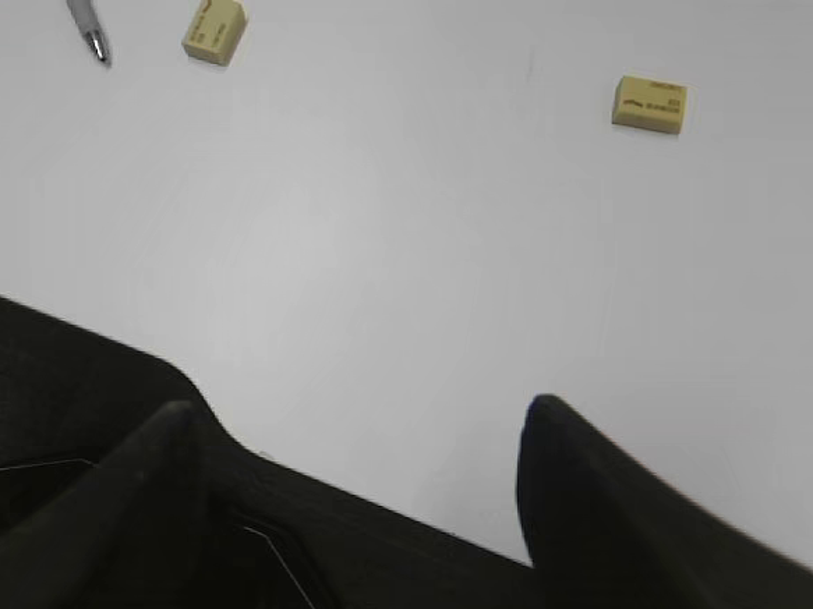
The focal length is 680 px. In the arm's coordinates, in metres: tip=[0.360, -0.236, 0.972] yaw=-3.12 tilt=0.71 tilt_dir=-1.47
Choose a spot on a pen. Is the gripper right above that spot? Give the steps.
Pen: pixel (85, 27)
Going straight down, the gripper lands at: (384, 484)
Offset right in the image ≈ -0.150 m
Offset up in the image ≈ 0.234 m
Image right, in the arm's axes = (cos(yaw), sin(yaw)) = (cos(-3.12), sin(-3.12)) = (-1.000, -0.022)
Image up, in the arm's axes = (-sin(yaw), cos(yaw)) = (0.022, -1.000)
Move = offset right · image right + offset up · image up = -0.150 · (-1.000, -0.022) + 0.234 · (0.022, -1.000) = (0.155, -0.231) m
New position = tip + move = (0.360, -0.236) + (0.155, -0.231) = (0.515, -0.467) m
Distance to move = √(0.155² + (-0.231)²) = 0.278 m
Lined up (within 0.02 m)? 0.278 ≥ 0.02, so no
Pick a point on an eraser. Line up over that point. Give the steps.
Eraser: pixel (650, 105)
Going straight down, the gripper lands at: (384, 484)
Offset right in the image ≈ 0.135 m
Offset up in the image ≈ 0.178 m
Image right, in the arm's axes = (cos(yaw), sin(yaw)) = (cos(-3.12), sin(-3.12)) = (-1.000, -0.022)
Image up, in the arm's axes = (-sin(yaw), cos(yaw)) = (0.022, -1.000)
Move = offset right · image right + offset up · image up = 0.135 · (-1.000, -0.022) + 0.178 · (0.022, -1.000) = (-0.131, -0.181) m
New position = tip + move = (0.360, -0.236) + (-0.131, -0.181) = (0.229, -0.417) m
Distance to move = √((-0.131)² + (-0.181)²) = 0.223 m
Lined up to begin with (within 0.02 m)? 0.223 ≥ 0.02, so no
